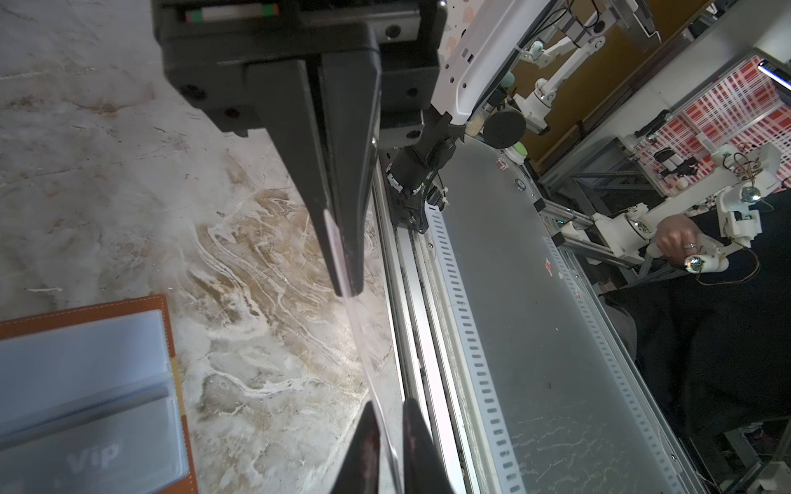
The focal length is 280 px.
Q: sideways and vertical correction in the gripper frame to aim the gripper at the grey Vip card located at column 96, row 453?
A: The sideways and vertical offset from the gripper's axis to the grey Vip card located at column 96, row 453 is 191 millimetres left and 99 millimetres down.
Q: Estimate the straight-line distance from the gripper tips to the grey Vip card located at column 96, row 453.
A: 221 millimetres from the fingertips.
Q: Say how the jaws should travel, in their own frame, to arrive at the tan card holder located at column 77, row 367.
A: You'd move 220 millimetres left, 64 millimetres down and 85 millimetres forward.
